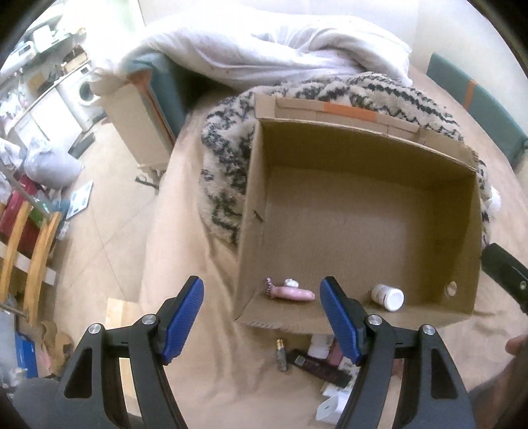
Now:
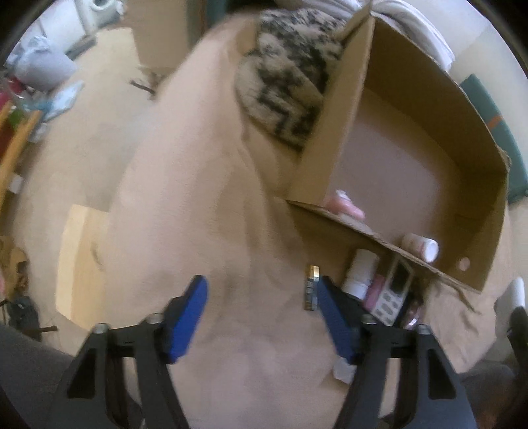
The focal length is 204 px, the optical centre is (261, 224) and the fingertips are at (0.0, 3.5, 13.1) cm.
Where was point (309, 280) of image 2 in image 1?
[278, 351]
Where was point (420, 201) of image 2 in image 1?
[382, 252]
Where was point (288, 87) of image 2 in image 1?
[229, 207]
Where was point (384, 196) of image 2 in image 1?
[337, 265]
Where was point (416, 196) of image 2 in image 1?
[375, 249]
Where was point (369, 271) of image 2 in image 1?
[326, 341]
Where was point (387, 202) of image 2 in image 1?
[342, 269]
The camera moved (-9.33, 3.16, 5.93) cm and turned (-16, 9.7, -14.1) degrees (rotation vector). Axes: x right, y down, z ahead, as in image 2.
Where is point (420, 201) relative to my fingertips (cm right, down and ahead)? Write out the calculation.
Same point in image 1: (382, 252)
Lens distortion: too large to triangulate
Estimated depth ≈ 20.8 cm
Right of the camera ≈ 21.0 cm
Down from the camera ≈ -3.0 cm
From the fingertips = (right, down, depth) - fingertips = (21.0, -3.0, 20.8) - (0.0, 3.5, 13.1) = (21.0, -6.5, 7.7) cm
Between the fingers? no
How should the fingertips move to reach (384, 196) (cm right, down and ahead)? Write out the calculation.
Same point in image 1: (337, 265)
Lens distortion: too large to triangulate
Estimated depth ≈ 20.3 cm
Right of the camera ≈ 14.2 cm
Down from the camera ≈ -3.3 cm
From the fingertips = (right, down, depth) - fingertips = (14.2, -3.3, 20.3) - (0.0, 3.5, 13.1) = (14.2, -6.8, 7.2) cm
Between the fingers? no
